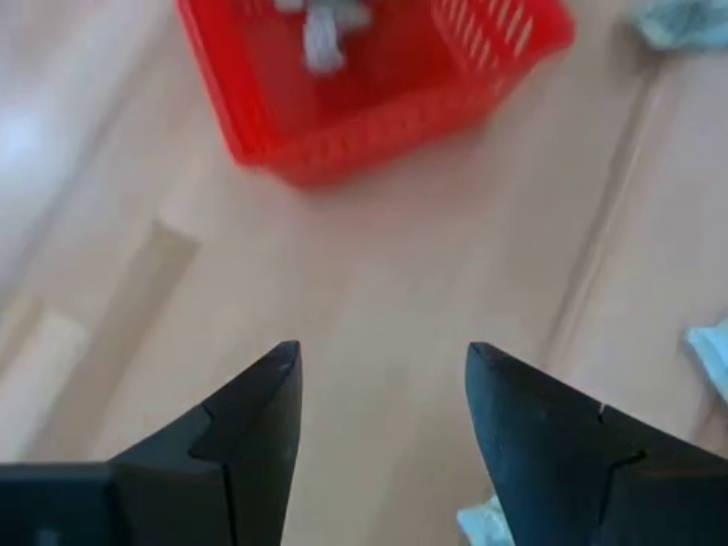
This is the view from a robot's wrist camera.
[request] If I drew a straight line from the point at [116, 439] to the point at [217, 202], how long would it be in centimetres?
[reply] 10.2cm
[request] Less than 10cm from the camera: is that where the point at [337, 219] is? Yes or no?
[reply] No
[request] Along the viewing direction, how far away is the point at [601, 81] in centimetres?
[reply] 20.8cm
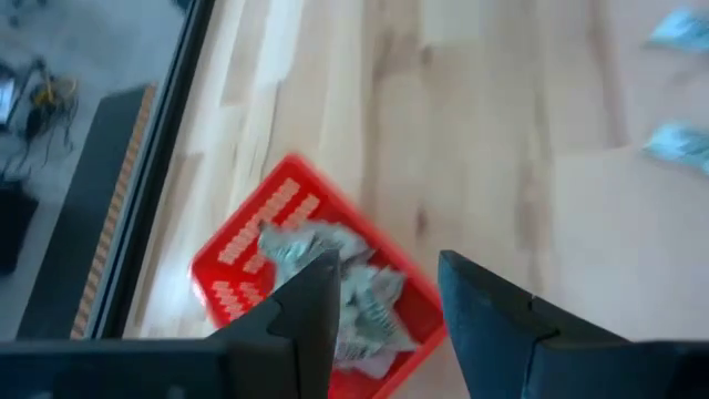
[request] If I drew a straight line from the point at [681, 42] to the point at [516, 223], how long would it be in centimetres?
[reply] 14.8cm
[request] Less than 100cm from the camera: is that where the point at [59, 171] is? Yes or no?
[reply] No
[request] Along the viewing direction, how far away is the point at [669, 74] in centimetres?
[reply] 21.9cm
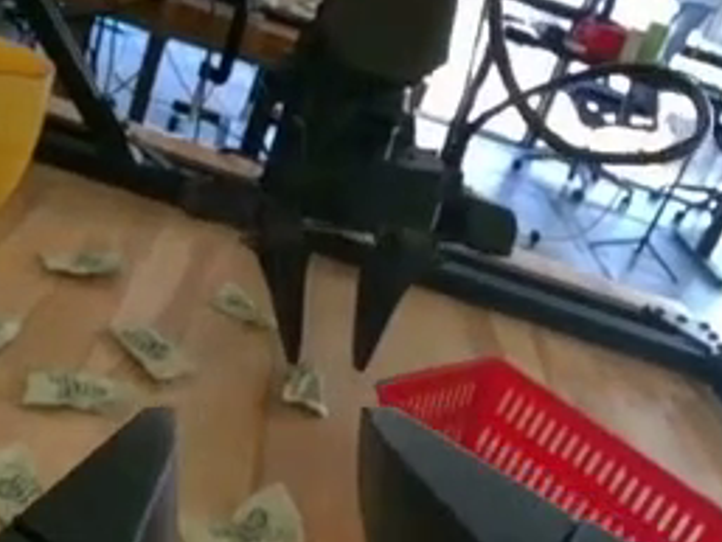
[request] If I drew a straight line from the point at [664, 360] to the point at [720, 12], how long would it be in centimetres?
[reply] 396.1cm
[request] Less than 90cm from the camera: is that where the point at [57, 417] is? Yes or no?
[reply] Yes
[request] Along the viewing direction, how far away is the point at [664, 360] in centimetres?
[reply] 77.8cm
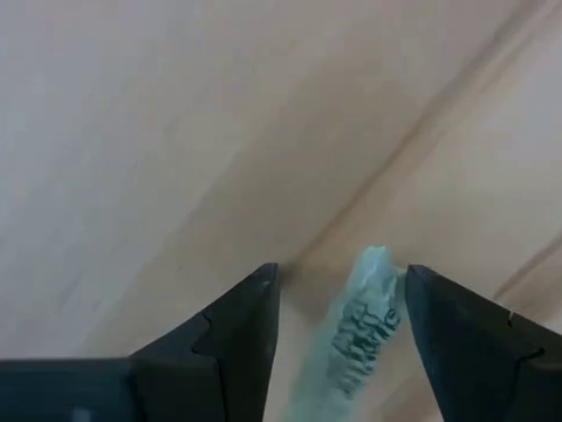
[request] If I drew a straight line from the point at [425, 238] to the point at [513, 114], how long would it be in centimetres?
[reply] 4.1cm
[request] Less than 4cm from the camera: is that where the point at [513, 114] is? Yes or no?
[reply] No
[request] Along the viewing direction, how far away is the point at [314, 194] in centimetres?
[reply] 10.3cm
